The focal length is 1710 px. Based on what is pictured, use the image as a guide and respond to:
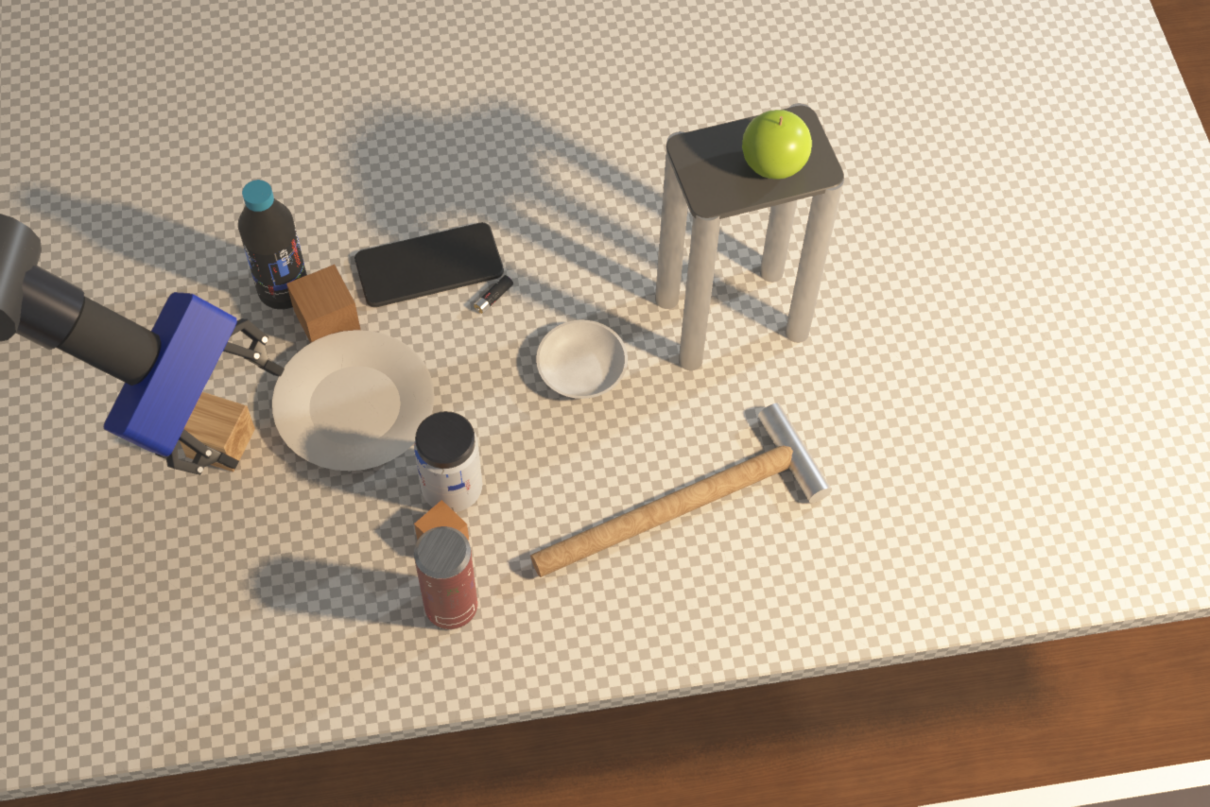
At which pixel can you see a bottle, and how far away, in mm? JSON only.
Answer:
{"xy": [269, 244], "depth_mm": 1759}

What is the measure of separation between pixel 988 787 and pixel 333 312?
1265 mm

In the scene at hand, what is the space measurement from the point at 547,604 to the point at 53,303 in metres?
0.609

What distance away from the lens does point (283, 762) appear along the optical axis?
97.79 inches

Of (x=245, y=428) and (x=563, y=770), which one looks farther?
(x=563, y=770)

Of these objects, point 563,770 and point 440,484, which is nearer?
point 440,484

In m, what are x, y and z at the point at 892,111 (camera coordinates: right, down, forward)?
(0.339, -0.345, 2.013)

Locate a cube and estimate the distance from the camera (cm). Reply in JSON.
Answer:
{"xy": [323, 303], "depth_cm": 180.5}

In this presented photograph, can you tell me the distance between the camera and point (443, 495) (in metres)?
1.709

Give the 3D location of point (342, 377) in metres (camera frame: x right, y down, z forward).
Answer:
(-0.279, -0.028, 1.821)

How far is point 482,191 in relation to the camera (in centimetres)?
194.7

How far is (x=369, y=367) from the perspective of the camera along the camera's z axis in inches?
71.94

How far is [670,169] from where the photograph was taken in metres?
1.658

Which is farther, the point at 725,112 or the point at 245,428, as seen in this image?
the point at 725,112

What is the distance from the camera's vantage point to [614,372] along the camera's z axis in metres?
1.822

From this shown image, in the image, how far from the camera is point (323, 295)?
1810 millimetres

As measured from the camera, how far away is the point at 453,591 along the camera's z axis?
160.2 centimetres

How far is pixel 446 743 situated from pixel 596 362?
34.94 inches

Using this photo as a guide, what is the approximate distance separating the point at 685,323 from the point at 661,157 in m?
0.294
